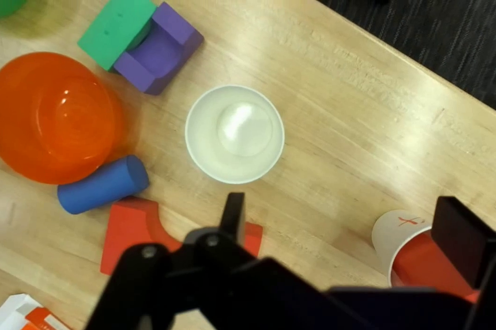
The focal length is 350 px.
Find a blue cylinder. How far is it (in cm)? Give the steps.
Position in the image: (102, 183)
Opposite edges: (96, 171), (109, 203)
Size in the image = √((109 − 96)² + (203 − 171)²) = 35 px
Real size ≈ 3.4 cm
Distance from the camera = focal length × real size / size in the image = 350 × 3.4 / 35 = 34.0 cm
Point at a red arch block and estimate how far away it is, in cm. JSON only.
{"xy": [132, 231], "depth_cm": 34.0}
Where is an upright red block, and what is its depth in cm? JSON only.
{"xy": [430, 263], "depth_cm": 26.5}
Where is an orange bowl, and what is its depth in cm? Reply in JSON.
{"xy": [54, 118], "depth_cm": 35.6}
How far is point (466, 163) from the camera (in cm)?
36.4
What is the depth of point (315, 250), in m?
0.381
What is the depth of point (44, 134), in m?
0.357
